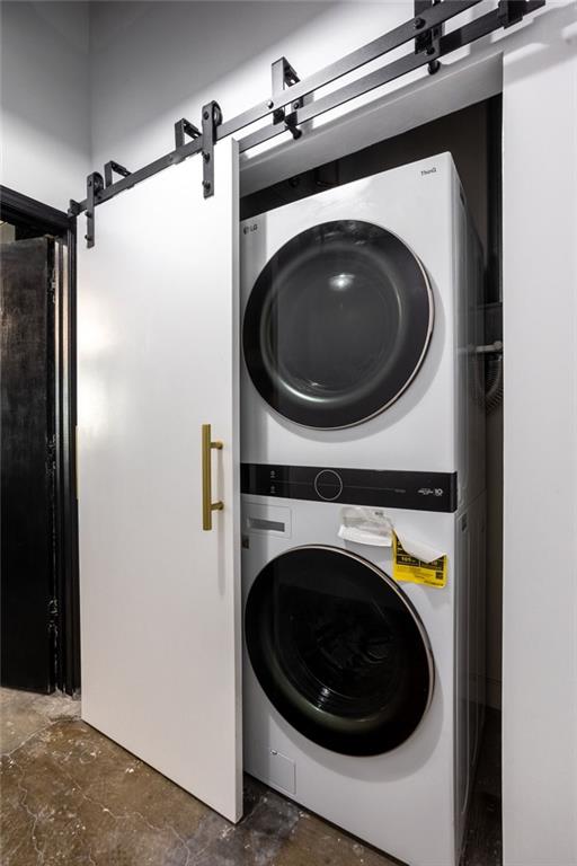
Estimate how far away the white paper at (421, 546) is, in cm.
105.0
